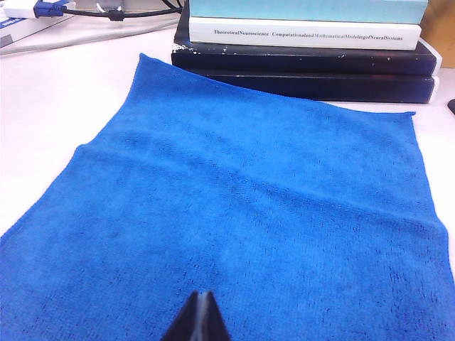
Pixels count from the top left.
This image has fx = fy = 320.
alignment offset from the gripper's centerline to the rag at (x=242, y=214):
Right by 1.5 centimetres, then down by 7.8 centimetres
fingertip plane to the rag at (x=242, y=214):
13.3 centimetres
